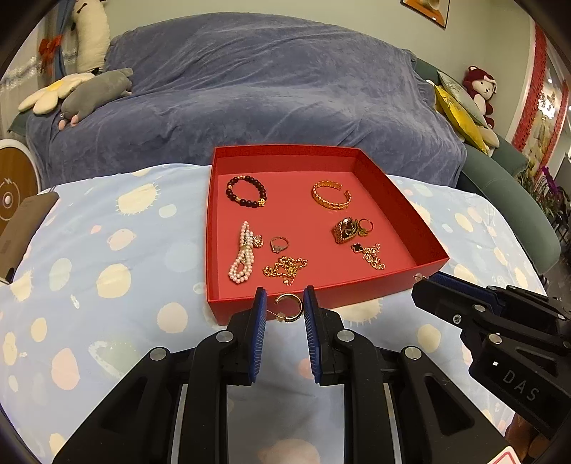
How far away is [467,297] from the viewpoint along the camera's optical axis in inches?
3.37

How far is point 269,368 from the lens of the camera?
15.7 cm

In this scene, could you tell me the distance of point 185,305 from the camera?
0.182 metres

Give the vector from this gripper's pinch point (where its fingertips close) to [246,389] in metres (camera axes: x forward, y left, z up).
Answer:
(0.012, 0.031, -0.082)

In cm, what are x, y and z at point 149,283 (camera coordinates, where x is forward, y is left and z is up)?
(18.9, 13.8, -4.4)

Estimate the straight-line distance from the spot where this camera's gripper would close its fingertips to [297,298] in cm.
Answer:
0.8

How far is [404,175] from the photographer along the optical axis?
2.777ft

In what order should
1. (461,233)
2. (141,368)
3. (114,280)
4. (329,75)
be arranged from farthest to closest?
1. (329,75)
2. (461,233)
3. (114,280)
4. (141,368)

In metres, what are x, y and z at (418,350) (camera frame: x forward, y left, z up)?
(0.064, -0.049, -0.041)

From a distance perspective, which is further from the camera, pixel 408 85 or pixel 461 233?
pixel 408 85

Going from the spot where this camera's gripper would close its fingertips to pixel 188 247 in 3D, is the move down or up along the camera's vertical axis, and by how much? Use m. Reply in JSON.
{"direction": "up", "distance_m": 0.027}

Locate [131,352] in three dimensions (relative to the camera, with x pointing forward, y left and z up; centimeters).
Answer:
(13.9, 13.6, -9.8)

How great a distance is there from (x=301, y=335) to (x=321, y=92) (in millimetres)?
1037

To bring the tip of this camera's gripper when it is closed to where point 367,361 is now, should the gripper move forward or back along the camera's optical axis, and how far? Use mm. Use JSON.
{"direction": "back", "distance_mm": 67}

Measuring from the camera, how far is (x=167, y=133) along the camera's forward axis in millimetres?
631

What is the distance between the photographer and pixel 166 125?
615 mm

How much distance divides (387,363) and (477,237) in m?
0.433

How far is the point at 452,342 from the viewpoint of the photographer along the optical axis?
0.181m

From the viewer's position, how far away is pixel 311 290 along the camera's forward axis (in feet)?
0.376

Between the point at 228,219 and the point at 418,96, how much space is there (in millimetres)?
1446

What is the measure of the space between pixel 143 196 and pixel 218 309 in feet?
0.755

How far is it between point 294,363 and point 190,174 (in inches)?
12.01

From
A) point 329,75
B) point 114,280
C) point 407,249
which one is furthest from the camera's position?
point 329,75

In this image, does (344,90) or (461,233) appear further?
(344,90)

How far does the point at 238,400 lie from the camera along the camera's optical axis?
135mm

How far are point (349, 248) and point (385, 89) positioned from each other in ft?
3.982
